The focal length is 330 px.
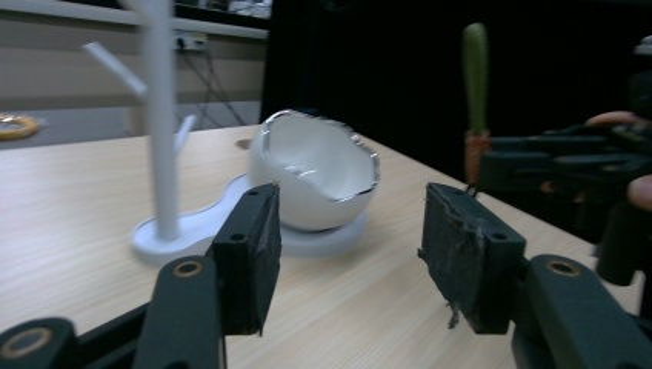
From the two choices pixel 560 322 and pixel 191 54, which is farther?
pixel 191 54

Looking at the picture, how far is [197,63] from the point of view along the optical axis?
1.657 metres

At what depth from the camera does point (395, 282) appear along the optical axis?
32.1cm

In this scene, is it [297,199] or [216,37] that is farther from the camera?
[216,37]

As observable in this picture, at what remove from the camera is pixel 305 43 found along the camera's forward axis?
4.576 ft

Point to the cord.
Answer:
(211, 80)

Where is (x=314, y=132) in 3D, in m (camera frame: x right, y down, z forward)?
(-0.013, -0.060, 0.386)

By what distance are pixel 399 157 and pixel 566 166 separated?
442 mm

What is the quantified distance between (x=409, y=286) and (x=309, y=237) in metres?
0.107

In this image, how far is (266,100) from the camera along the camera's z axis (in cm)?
154.1

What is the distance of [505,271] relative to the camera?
0.236 feet

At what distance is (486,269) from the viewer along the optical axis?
0.236 ft

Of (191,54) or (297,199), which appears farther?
(191,54)

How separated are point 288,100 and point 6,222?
4.310 ft

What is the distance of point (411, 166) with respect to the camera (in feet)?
1.982

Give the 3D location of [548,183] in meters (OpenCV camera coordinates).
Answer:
(0.139, -0.001, 0.207)

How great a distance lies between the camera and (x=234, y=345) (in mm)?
232

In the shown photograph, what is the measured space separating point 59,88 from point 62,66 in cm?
8.7
